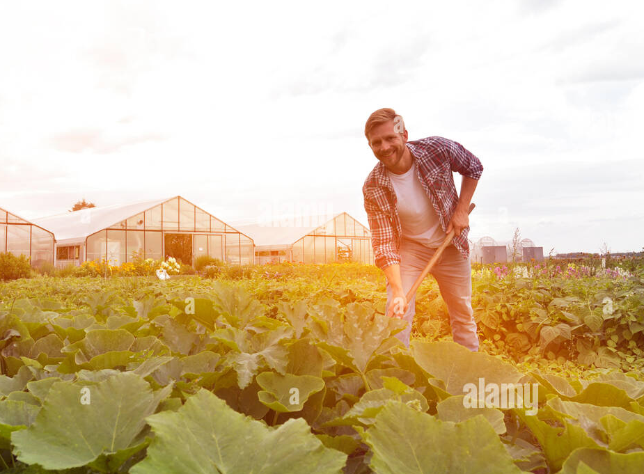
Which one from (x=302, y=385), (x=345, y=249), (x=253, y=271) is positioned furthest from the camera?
(x=345, y=249)

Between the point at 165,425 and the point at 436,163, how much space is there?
4026mm

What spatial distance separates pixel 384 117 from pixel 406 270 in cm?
134

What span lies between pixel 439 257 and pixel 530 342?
280cm

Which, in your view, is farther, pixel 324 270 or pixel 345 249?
pixel 345 249

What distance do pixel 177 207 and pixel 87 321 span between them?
2290 centimetres

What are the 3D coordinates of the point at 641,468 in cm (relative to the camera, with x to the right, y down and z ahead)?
(35, 25, 59)

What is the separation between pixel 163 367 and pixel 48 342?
0.47 meters

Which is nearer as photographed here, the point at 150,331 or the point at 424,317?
the point at 150,331

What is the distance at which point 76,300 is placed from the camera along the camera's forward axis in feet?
13.9

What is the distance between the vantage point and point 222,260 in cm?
2465

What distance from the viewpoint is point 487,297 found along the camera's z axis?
6.70 m

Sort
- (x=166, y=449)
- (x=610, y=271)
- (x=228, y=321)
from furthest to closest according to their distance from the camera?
1. (x=610, y=271)
2. (x=228, y=321)
3. (x=166, y=449)

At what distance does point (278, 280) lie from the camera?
879 centimetres

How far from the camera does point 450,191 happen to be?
4.45m

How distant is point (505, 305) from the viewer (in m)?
6.52

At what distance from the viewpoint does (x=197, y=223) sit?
24395mm

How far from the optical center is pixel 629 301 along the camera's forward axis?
5.77m

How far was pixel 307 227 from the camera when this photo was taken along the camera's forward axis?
27747 millimetres

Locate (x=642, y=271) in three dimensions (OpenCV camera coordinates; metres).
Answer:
(4.13, 0.44, 7.06)

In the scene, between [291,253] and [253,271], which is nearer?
[253,271]

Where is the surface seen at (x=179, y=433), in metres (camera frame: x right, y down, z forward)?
(-0.16, 0.23, 0.60)

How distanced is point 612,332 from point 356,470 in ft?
19.7
